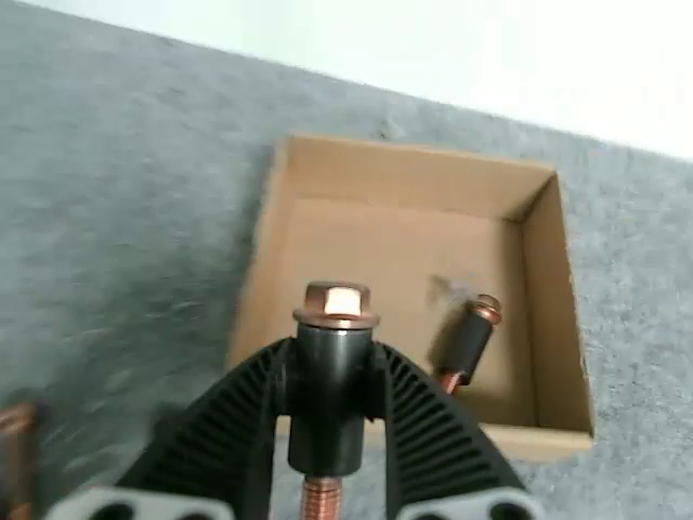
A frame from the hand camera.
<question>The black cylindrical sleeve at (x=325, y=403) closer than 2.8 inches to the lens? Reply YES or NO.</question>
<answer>NO</answer>
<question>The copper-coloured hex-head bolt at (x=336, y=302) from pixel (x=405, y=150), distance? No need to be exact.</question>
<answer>7 inches</answer>
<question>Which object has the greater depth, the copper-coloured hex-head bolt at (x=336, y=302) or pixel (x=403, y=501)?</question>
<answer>the copper-coloured hex-head bolt at (x=336, y=302)</answer>
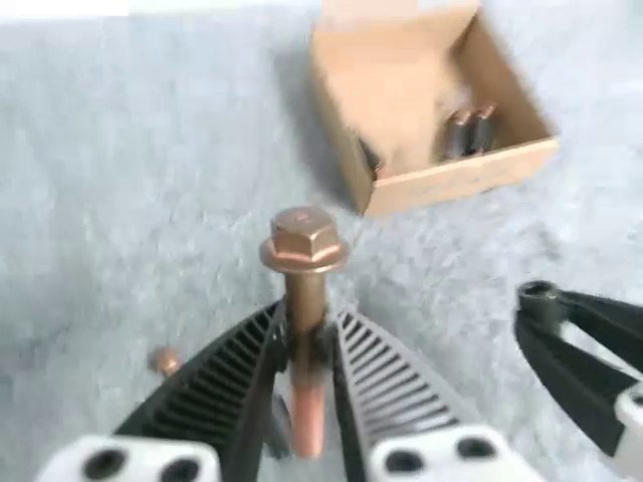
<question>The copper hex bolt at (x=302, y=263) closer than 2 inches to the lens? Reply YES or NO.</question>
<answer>NO</answer>
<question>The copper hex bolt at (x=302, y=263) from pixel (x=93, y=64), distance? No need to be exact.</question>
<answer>13 inches</answer>
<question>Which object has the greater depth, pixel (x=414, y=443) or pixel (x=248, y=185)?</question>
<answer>pixel (x=248, y=185)</answer>
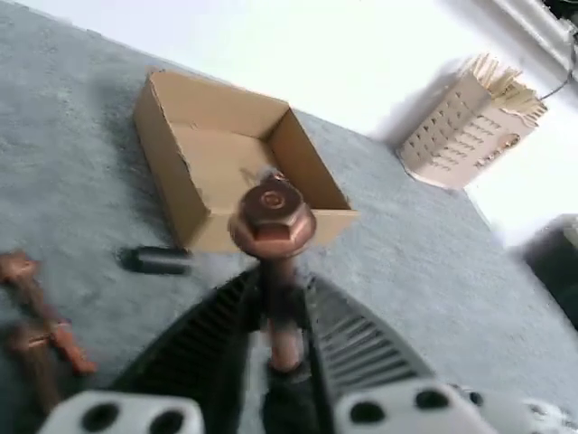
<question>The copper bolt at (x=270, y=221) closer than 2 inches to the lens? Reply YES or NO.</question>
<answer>NO</answer>
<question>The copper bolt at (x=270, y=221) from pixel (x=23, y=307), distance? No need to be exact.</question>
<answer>7 inches</answer>
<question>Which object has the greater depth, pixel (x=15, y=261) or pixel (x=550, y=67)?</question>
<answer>pixel (x=550, y=67)</answer>
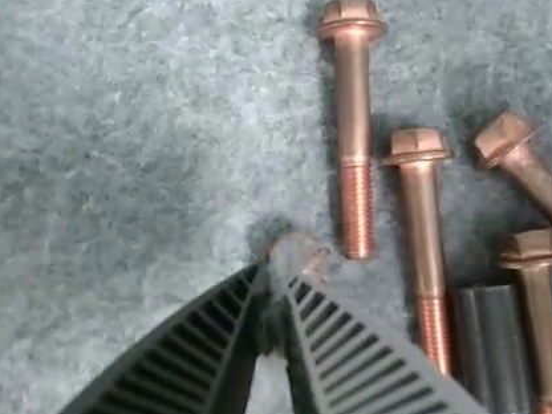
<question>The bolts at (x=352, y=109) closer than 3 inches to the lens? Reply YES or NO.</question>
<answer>NO</answer>
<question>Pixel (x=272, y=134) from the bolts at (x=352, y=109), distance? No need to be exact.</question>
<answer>1 inch</answer>
